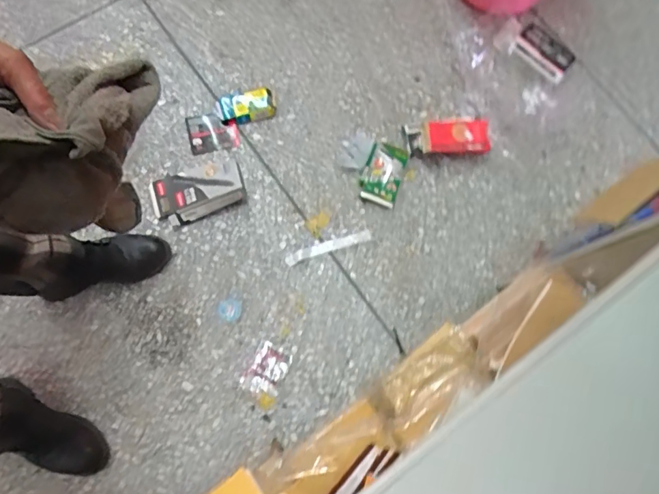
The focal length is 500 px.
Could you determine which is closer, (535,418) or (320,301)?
(535,418)

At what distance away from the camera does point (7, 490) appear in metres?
0.899

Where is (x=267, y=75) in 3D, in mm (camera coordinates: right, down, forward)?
(-145, -400, 1158)

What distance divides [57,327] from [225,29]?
2.461 feet

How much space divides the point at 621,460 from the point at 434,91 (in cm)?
91.4

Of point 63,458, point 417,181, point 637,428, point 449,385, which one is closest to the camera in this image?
point 637,428

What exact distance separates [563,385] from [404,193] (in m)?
0.687

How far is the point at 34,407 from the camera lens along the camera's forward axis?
877 millimetres

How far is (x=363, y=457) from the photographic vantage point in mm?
616

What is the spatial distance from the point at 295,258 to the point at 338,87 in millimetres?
427

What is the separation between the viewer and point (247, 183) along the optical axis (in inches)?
42.19

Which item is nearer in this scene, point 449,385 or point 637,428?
point 637,428

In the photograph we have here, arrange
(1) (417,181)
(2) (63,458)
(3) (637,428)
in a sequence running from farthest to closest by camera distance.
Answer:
1. (1) (417,181)
2. (2) (63,458)
3. (3) (637,428)

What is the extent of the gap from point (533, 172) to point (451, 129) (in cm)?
22.0

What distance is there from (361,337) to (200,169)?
48.9 centimetres

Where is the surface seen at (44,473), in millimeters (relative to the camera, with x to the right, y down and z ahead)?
(-526, 418, 915)

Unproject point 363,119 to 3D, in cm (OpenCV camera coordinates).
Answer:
(7.8, -29.2, 114.1)

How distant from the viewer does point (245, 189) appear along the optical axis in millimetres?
1069

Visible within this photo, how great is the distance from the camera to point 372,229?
1068 mm

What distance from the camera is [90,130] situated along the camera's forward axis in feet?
1.251

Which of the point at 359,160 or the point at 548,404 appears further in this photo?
the point at 359,160

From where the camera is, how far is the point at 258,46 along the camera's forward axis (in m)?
1.149

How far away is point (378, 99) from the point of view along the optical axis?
114.6cm
